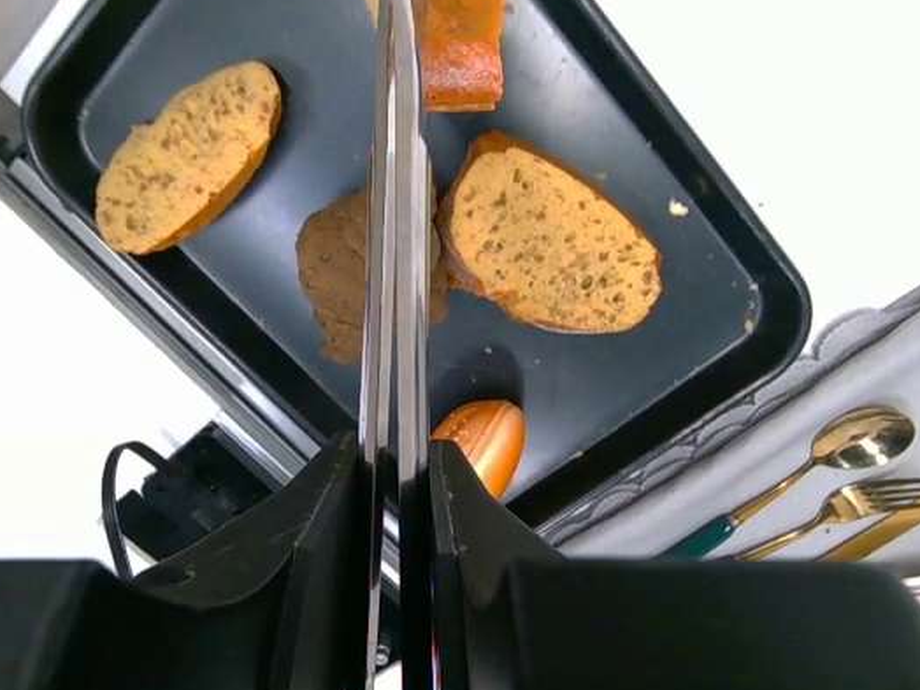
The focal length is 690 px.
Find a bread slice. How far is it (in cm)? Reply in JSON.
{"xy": [536, 241], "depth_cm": 32.1}
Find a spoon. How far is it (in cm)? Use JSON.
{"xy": [868, 436], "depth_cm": 34.8}
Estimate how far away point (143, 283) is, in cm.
36.4
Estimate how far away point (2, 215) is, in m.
0.361
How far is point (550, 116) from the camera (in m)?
0.319
